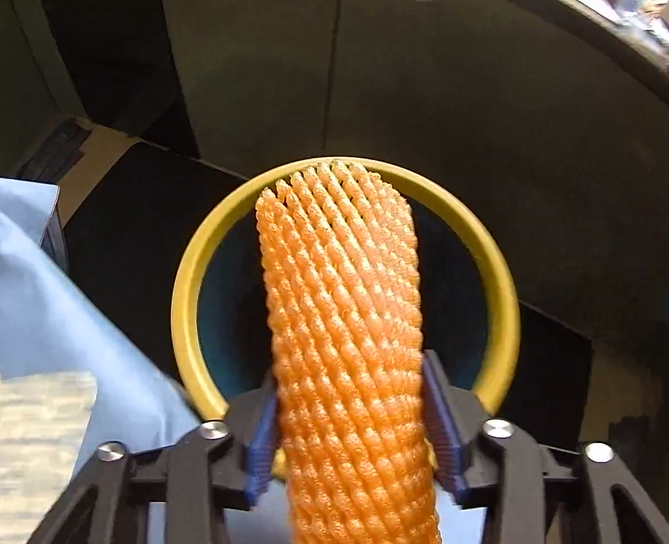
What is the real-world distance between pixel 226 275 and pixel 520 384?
0.874m

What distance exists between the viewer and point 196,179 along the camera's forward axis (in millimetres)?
998

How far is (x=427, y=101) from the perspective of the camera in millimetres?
526

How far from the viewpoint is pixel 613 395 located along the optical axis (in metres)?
0.838

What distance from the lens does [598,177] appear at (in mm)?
465

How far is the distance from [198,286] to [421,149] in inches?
20.86

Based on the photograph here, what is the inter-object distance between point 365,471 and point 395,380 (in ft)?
0.085

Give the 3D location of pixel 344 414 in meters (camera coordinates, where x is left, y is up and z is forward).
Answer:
(-0.002, -0.036, 0.084)

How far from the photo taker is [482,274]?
249 millimetres

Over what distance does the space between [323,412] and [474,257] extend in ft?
0.680

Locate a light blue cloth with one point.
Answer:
(10, 272)

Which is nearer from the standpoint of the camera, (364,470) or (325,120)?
(364,470)

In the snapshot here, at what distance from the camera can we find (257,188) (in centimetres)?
25.4

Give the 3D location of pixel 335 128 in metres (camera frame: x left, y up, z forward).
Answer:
(0.001, 0.290, 0.676)

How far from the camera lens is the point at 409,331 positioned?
0.100m

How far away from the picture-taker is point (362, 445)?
0.267 ft

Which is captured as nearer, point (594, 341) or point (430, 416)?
point (430, 416)

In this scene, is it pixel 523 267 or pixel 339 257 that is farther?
pixel 523 267

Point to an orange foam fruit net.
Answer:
[348, 358]
